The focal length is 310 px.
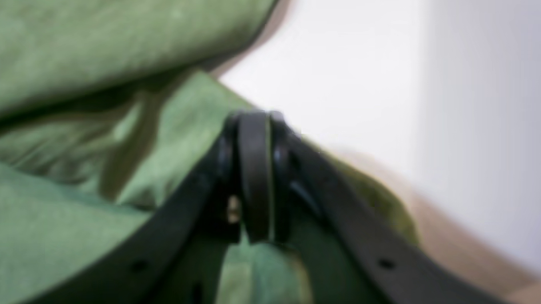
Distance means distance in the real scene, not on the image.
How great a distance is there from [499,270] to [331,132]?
3.53 inches

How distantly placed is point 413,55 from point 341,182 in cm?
9.0

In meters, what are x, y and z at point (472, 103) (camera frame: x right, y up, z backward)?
(0.088, 0.021, -0.138)

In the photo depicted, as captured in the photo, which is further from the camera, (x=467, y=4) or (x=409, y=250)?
(x=467, y=4)

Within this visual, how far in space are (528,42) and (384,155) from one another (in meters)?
0.080

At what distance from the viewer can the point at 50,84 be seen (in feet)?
0.433

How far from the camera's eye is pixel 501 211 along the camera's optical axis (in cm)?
13.2

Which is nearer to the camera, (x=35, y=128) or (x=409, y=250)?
(x=409, y=250)

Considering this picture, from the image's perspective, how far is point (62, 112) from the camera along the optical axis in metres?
0.139

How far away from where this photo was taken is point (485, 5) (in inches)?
5.58

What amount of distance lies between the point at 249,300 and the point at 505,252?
0.108 metres

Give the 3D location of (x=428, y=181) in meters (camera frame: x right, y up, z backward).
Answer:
(0.068, -0.013, -0.135)

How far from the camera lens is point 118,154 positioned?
0.135m

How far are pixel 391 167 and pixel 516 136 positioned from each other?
0.054 meters

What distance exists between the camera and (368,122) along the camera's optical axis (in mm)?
140

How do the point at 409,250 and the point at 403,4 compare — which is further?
the point at 403,4

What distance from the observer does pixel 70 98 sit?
0.447 ft

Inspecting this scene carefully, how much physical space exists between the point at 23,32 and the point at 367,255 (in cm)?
16.7

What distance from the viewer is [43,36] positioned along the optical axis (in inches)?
5.41

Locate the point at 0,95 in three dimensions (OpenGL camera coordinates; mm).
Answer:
(-114, 24, -130)

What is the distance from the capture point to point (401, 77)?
0.141 metres
